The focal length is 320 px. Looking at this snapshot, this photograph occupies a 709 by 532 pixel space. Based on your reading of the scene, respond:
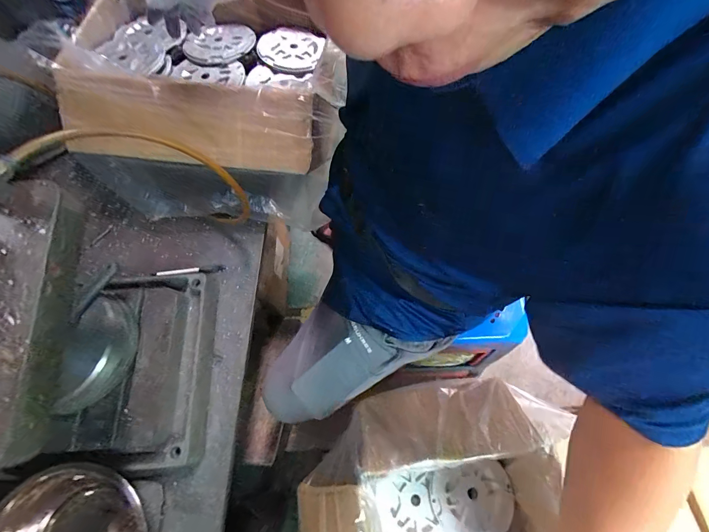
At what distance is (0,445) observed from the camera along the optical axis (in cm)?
24.7

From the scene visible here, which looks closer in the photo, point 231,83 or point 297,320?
point 231,83

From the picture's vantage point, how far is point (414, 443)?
43.6 cm

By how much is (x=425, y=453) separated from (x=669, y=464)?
24.2cm

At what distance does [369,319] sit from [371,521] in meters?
0.258

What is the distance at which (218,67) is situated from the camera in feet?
1.931

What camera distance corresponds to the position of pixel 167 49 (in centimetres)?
59.0

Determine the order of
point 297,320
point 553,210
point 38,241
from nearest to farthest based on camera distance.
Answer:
point 553,210 < point 38,241 < point 297,320

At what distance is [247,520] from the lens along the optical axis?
93.8 centimetres

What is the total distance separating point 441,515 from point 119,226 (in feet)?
2.647

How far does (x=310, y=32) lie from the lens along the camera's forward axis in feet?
2.088

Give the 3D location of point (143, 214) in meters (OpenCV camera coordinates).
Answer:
(-0.413, -0.101, 0.634)

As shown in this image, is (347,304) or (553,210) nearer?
(553,210)

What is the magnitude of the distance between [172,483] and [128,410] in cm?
13.7

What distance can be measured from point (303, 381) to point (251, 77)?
54.4 centimetres

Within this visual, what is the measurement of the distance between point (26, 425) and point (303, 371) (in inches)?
12.69

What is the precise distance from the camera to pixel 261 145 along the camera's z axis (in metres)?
0.536

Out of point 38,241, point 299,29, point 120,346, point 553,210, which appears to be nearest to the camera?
point 553,210

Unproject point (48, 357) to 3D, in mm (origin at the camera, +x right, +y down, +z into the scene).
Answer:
(-273, 82, 288)

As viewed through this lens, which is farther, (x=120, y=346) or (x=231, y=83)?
(x=231, y=83)

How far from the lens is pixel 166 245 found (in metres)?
0.640

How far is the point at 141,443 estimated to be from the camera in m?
0.468

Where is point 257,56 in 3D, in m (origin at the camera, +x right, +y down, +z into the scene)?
(-0.183, -0.393, 0.606)
